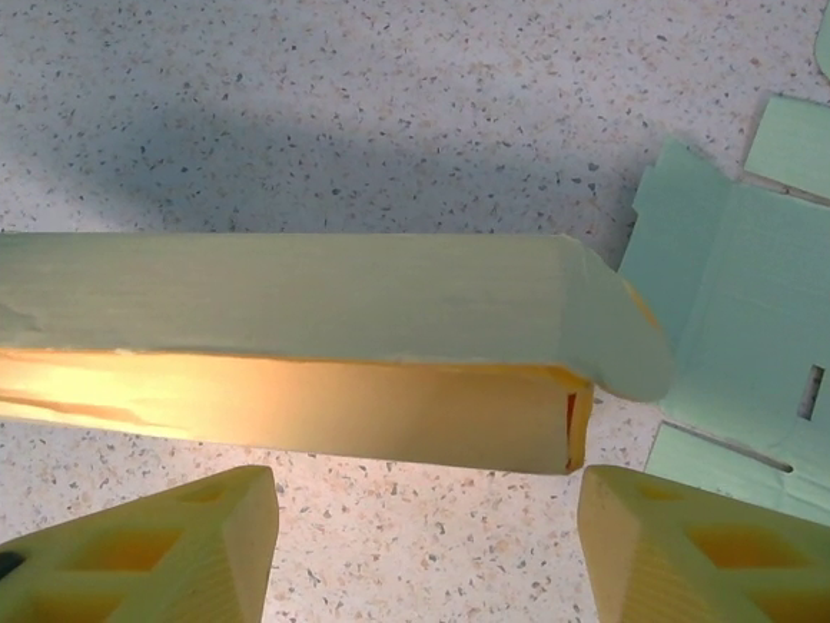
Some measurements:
Operator: Which way should the gripper drift, left or right, to bump into the flat pale green cardboard blank located at column 760, row 324?
A) right
B) left
Robot: A) right
Operator: Would a gripper starting at the left edge of the image have more or less risk of hitting the pale yellow folded paper box located at column 289, row 324 than one at the right edge?
A) more
B) less
Robot: A) more
Operator: Want the flat pale green cardboard blank located at column 760, row 324 farther from the image centre? Push it from which side, right or left?
A) right
B) left
Robot: B) left
